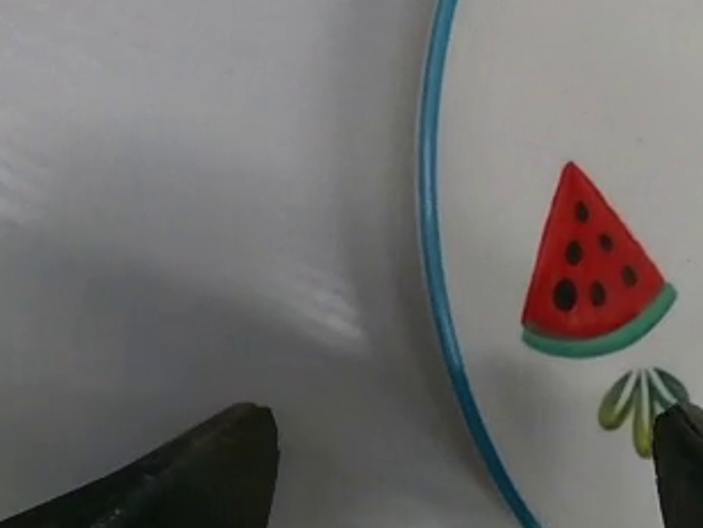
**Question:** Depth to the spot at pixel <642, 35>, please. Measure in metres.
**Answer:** 0.167 m

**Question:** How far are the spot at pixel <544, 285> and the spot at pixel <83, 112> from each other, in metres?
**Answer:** 0.081 m

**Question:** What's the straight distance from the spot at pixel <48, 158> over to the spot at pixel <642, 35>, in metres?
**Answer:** 0.107 m

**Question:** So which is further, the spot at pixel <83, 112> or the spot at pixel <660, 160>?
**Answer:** the spot at pixel <660, 160>

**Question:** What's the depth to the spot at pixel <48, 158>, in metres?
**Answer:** 0.144 m

